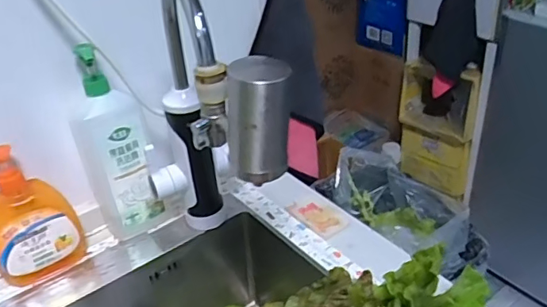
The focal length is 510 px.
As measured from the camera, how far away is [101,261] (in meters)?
0.716

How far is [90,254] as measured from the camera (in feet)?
2.351

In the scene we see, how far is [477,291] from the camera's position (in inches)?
21.26

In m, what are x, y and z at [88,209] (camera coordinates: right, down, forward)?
(-0.269, 0.082, 0.755)

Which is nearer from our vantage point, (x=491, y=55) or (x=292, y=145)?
(x=292, y=145)

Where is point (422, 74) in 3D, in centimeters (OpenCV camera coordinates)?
(42.7, -22.5, 143.7)

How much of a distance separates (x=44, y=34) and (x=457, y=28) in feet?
3.302

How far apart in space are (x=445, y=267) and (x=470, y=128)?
76.4 cm

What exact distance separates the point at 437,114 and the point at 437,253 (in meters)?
1.012

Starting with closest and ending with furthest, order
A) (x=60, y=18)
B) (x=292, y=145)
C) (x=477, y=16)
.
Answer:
(x=60, y=18)
(x=292, y=145)
(x=477, y=16)

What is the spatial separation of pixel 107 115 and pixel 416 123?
108.9cm

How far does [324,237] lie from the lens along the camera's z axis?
0.705 metres

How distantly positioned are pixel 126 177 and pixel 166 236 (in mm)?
107

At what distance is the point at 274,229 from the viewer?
2.390 ft

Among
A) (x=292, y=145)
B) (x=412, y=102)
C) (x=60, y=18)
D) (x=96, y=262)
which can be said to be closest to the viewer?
(x=60, y=18)

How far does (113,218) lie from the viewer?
28.13 inches

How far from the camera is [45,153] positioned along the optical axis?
2.302 feet

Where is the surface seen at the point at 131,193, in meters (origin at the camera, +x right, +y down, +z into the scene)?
(-0.193, 0.054, 0.703)

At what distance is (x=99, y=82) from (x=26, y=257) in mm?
240

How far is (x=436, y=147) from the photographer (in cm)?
150.3

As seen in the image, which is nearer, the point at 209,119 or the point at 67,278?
the point at 209,119

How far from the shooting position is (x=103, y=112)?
65.1 cm

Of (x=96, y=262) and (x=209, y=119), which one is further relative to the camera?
(x=96, y=262)
